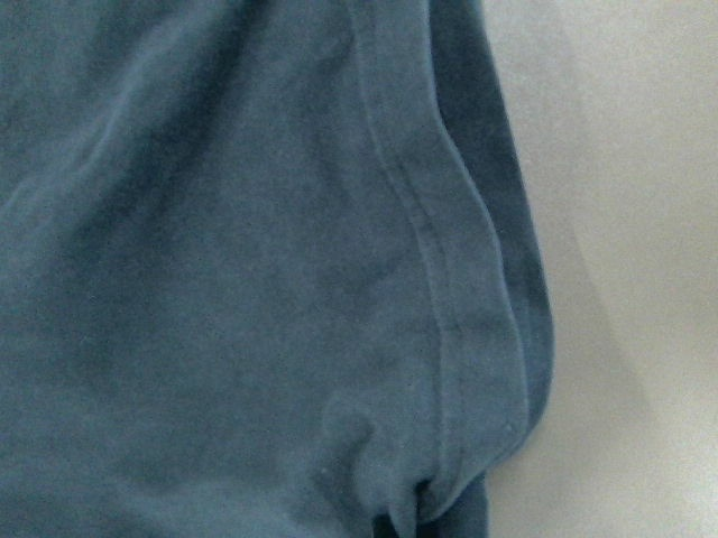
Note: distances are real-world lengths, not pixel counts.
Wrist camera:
the spot at 485,290 distance from the spot at 52,207 ... 5 inches
lens-to-spot at 669,299 distance ... 6 inches
the spot at 295,26 depth estimate ... 5 inches
direct distance the spot at 669,299–the spot at 295,26 ... 5 inches
